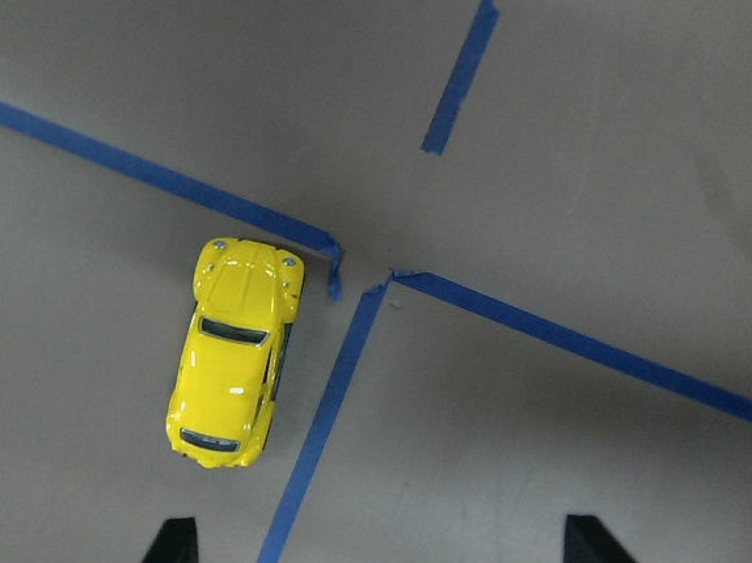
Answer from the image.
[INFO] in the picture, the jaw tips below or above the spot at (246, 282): below
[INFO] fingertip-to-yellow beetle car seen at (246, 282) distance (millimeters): 108
